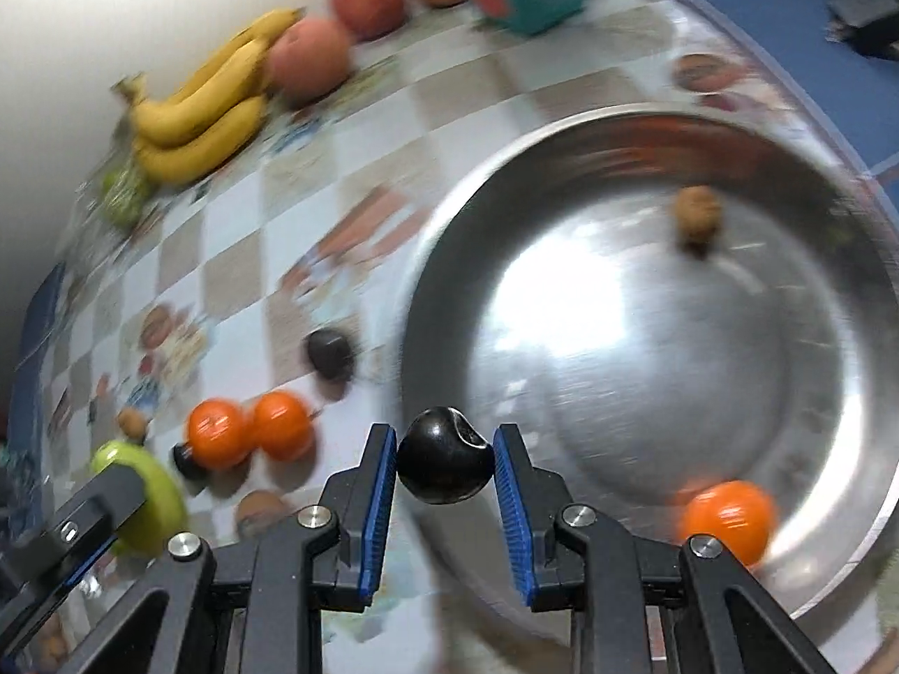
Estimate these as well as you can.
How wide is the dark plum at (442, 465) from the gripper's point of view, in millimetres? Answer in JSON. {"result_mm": 26}
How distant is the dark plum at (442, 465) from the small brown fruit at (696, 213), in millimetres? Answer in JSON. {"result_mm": 143}
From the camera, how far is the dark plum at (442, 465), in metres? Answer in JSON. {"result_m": 0.111}
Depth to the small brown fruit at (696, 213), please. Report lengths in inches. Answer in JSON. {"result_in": 6.0}
